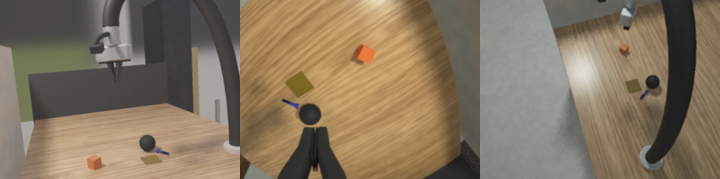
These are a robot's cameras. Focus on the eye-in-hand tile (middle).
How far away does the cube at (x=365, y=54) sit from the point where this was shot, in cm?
It's 34 cm away.
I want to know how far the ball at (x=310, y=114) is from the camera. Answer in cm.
Roughly 36 cm.
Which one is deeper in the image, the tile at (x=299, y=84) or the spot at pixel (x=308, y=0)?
The tile at (x=299, y=84), by depth.
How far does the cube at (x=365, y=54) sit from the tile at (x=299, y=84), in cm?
Approximately 19 cm.
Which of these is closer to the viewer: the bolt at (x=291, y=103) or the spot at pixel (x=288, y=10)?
The spot at pixel (x=288, y=10).
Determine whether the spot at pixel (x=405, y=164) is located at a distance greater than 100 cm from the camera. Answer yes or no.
No.
